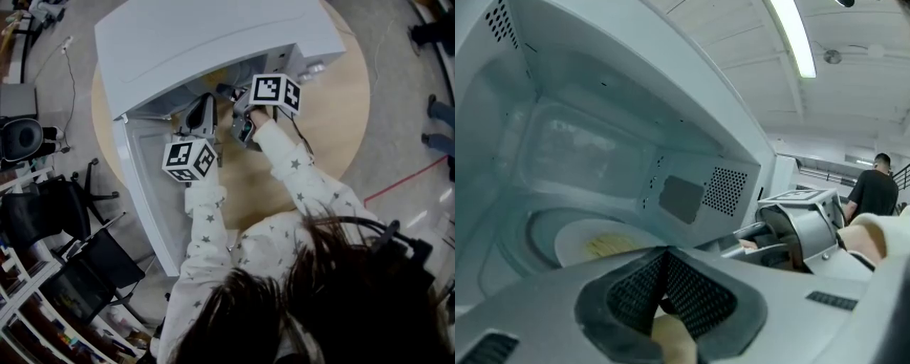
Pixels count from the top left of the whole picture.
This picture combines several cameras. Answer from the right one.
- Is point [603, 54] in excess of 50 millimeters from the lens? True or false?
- true
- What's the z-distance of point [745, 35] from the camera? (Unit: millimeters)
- Depth: 1588 millimeters.
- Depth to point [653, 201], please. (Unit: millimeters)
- Maybe 359 millimeters.
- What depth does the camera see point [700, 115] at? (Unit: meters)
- The camera is 0.121 meters from point [700, 115].
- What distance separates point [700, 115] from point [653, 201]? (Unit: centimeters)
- Looks like 27.0 centimeters.
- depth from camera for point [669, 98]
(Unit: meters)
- That's 0.105 meters.
